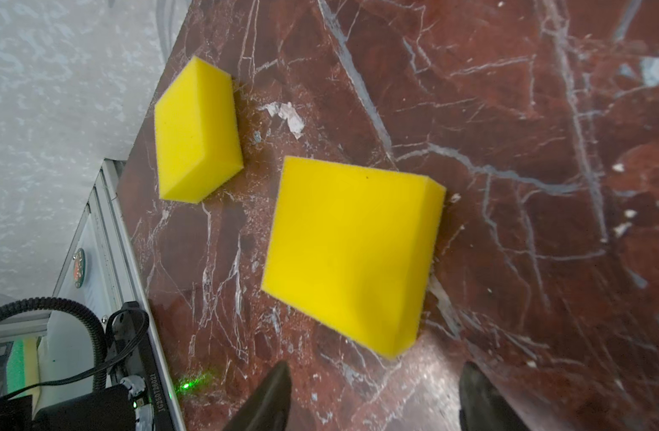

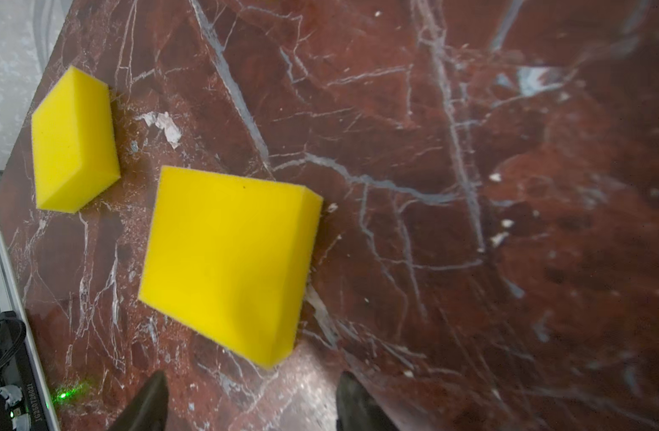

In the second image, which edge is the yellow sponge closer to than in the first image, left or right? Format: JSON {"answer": "left"}
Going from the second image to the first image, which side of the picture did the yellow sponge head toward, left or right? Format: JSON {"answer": "right"}
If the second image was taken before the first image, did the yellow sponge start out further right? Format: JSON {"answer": "no"}
